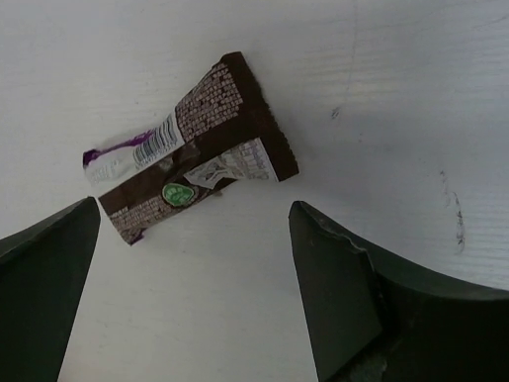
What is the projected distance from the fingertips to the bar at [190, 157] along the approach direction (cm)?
~3.4 cm
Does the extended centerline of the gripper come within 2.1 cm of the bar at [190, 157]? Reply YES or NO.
YES
